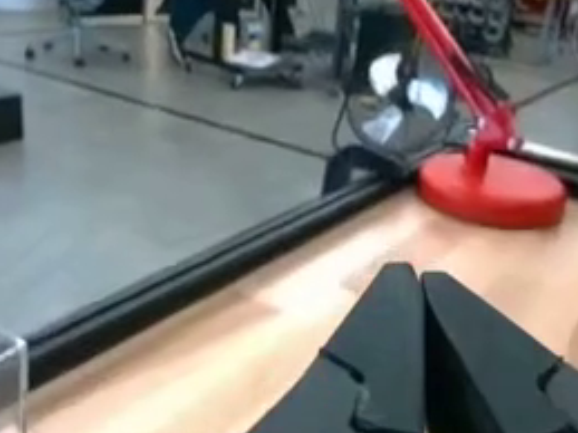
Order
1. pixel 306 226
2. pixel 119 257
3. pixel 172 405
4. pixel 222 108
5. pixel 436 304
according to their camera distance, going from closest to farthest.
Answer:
1. pixel 436 304
2. pixel 172 405
3. pixel 306 226
4. pixel 119 257
5. pixel 222 108

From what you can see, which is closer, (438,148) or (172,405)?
(172,405)

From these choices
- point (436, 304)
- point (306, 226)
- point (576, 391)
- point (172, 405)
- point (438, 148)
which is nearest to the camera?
point (576, 391)

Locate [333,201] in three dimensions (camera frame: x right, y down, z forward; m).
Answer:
(0.032, -0.010, 0.498)

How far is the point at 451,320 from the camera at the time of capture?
85 mm

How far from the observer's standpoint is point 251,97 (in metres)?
3.064

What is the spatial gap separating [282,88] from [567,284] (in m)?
2.824

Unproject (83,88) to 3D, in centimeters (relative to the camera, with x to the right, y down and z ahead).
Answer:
(-82.9, -52.8, 301.7)

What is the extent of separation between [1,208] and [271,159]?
0.866 m

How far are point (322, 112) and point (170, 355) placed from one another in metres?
2.663

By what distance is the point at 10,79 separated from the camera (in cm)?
301.6

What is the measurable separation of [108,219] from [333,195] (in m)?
1.669

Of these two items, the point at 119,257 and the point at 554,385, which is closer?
the point at 554,385

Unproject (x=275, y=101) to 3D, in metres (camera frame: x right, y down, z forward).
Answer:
(-0.049, -0.483, 3.029)

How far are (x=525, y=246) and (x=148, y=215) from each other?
1745 millimetres

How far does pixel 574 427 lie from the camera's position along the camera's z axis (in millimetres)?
60

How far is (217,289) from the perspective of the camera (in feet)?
1.346

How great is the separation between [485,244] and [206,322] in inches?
7.77

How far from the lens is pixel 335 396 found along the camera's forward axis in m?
0.068

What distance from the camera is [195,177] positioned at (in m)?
2.353

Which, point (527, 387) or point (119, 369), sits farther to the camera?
point (119, 369)

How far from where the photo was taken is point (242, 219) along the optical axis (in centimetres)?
213.4

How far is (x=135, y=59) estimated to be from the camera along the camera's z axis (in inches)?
134.75
